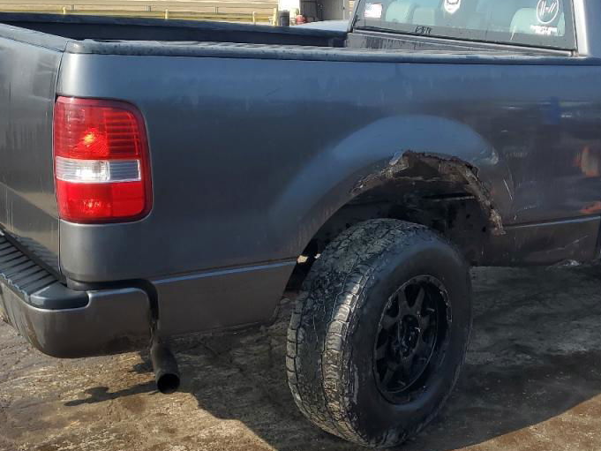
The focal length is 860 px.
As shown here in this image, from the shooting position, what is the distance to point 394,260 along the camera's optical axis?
3.06 m

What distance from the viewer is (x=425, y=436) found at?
3.45 metres

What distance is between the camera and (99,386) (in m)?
3.95

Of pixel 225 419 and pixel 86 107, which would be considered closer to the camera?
pixel 86 107

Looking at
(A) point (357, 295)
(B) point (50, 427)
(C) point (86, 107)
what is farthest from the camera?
(B) point (50, 427)

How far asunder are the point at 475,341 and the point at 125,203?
2382 mm

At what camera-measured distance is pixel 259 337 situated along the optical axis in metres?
4.45

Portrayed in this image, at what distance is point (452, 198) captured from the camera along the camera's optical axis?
3.58 metres

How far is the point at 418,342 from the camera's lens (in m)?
3.36

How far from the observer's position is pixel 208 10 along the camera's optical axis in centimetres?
3603

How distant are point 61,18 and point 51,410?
6.37 feet

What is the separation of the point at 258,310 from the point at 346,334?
0.32m

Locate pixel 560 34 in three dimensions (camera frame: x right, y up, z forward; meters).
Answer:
(1.18, 0.87, 3.81)

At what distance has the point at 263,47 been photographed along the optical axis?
2.87 meters

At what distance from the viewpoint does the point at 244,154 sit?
2735mm

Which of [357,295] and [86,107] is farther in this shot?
[357,295]

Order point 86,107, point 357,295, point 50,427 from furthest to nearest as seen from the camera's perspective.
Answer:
point 50,427 > point 357,295 > point 86,107

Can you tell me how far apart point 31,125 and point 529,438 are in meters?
2.21

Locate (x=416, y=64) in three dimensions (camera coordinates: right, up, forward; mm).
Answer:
(423, 585, 3104)

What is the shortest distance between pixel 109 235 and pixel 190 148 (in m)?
0.34

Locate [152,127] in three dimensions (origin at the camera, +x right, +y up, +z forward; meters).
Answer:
(-0.43, 0.29, 2.57)

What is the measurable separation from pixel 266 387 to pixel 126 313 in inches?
53.3

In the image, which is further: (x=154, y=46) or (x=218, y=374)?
(x=218, y=374)
